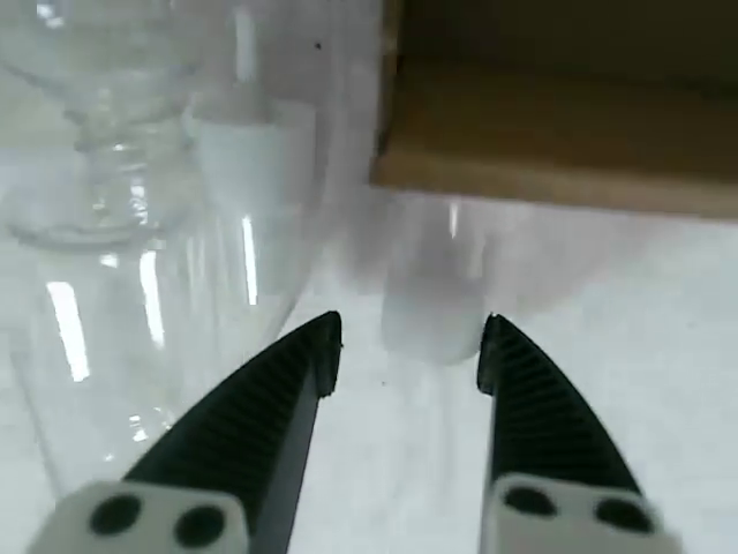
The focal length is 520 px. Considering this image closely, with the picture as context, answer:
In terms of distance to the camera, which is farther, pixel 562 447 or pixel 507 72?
pixel 507 72

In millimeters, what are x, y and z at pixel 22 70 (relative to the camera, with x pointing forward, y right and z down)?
(132, -91, -53)

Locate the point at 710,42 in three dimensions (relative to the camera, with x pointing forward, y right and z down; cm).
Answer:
(12.7, 8.1, -5.8)

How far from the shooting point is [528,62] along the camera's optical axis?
0.134 metres

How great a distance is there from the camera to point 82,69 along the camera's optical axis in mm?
131

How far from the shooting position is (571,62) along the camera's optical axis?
0.133 metres

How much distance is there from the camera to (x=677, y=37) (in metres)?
0.128

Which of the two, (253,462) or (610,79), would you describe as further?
(610,79)

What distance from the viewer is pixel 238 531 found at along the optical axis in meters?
0.072

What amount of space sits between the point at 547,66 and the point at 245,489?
12.0 centimetres

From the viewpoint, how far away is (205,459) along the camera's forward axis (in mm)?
89

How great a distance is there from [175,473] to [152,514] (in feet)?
0.041

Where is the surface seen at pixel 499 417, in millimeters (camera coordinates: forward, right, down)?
(99, 23, 27)

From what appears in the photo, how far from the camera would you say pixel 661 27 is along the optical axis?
0.417 feet

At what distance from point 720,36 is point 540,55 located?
4.3 cm

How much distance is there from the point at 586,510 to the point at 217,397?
0.070m

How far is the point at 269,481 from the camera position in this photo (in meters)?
0.086

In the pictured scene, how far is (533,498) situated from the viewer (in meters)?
0.078

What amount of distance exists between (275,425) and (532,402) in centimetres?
5.1

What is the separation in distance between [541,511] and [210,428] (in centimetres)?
5.9

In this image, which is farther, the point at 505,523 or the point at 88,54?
the point at 88,54
